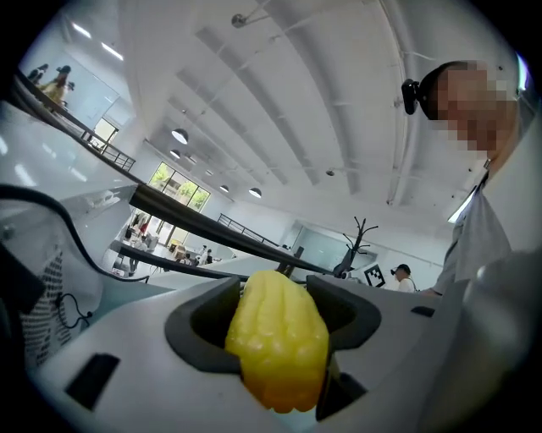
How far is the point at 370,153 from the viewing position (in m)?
2.23

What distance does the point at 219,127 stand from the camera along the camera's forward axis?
146.51 inches

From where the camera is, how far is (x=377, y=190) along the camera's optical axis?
3016mm

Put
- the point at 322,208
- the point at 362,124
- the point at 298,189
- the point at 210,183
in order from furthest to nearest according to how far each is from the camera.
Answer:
the point at 210,183 > the point at 298,189 > the point at 322,208 > the point at 362,124

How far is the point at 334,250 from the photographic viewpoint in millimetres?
5104

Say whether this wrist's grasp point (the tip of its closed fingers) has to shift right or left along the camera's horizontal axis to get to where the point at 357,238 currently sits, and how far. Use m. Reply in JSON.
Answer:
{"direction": "right", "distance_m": 0.913}

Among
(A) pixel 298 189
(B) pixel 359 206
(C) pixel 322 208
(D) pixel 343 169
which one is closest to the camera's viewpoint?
(D) pixel 343 169

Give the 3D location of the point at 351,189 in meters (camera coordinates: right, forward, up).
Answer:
(2.431, 3.497, 0.783)

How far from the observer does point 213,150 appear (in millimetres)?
5193

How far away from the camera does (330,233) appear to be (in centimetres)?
526.5

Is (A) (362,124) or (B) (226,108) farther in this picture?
(B) (226,108)

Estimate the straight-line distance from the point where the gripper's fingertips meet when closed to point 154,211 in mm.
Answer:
462

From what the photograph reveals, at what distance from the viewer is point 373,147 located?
2.05m

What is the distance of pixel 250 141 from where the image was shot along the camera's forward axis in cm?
393.3

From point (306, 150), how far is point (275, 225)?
3.13 meters

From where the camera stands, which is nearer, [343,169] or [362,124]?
[362,124]

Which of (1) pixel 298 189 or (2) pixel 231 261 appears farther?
(1) pixel 298 189

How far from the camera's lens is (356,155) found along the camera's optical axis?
98.84 inches

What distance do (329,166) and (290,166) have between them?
1415 millimetres

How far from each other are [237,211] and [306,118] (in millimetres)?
5702

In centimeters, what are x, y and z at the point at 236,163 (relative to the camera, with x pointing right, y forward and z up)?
(-154.3, 535.1, 231.4)

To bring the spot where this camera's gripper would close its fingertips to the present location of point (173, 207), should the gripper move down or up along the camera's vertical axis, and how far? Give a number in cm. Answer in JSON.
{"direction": "up", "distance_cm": 8.0}

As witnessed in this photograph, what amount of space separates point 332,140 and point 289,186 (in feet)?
10.34

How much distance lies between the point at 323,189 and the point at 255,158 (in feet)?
9.53

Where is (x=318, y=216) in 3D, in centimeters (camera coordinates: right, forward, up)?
(163.0, 431.4, -5.3)

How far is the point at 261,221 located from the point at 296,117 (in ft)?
14.23

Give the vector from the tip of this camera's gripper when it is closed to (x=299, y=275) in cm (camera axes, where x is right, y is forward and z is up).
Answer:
(114.3, 480.2, -242.1)
